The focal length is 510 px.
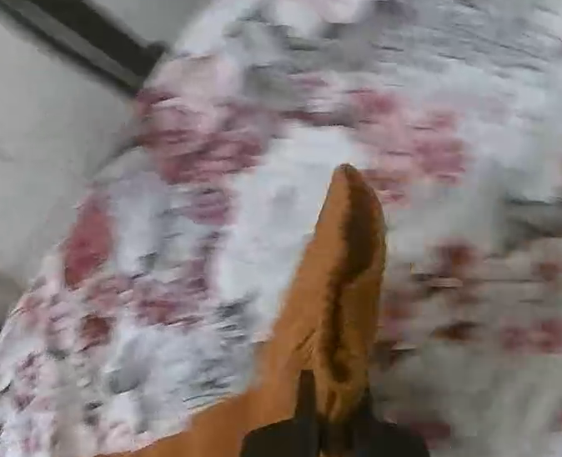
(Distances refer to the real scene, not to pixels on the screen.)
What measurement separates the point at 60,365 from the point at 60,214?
54.8cm

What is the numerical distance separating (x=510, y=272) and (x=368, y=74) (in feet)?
0.360

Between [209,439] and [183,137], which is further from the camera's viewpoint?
[183,137]

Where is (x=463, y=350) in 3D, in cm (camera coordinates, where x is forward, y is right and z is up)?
(15.7, 5.9, -4.0)

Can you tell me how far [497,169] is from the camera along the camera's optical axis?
0.170 metres

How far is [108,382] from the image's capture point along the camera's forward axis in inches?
10.56

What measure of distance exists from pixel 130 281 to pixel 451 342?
17.5 centimetres

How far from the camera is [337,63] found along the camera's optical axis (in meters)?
0.230

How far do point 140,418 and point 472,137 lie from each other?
206mm

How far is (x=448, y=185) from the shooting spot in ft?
0.592

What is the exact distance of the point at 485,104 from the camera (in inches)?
7.10

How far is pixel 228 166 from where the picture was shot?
24.9 cm

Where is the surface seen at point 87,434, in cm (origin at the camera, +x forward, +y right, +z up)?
(27.6, -11.9, -12.1)

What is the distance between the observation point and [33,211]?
29.77 inches

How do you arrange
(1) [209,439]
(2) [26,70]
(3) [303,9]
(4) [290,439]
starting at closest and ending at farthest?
(4) [290,439] → (1) [209,439] → (3) [303,9] → (2) [26,70]

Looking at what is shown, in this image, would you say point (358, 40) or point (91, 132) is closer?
point (358, 40)

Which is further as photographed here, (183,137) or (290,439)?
(183,137)

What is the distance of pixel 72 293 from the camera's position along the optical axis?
0.292 metres

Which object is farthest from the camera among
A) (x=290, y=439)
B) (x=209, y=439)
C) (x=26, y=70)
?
(x=26, y=70)

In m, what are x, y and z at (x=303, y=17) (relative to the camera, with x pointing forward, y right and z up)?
(0.252, 0.010, 0.110)

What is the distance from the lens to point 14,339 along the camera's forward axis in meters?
0.339

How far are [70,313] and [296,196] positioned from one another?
0.163 meters

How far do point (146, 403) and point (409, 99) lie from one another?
7.53 inches
